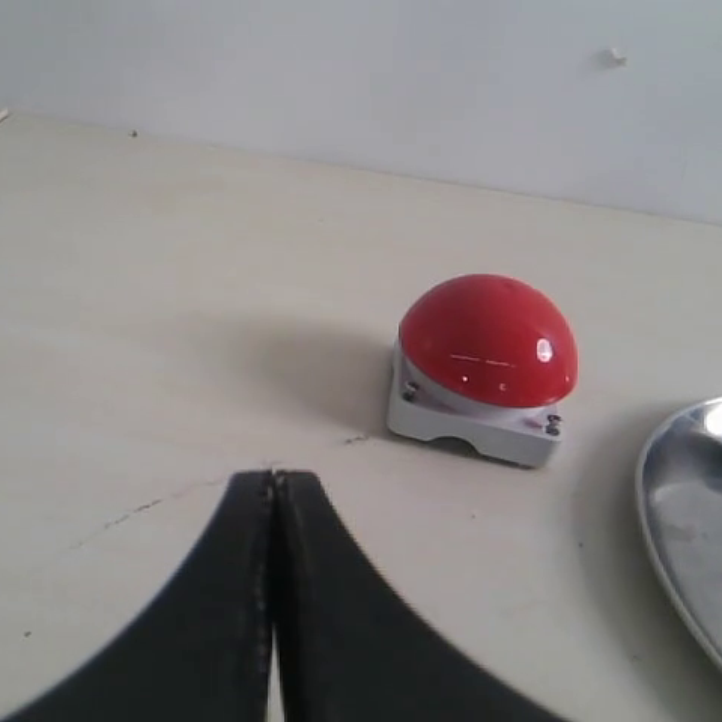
viewer distance to the red button - 35.3 cm
the red button - width - 8.5 cm
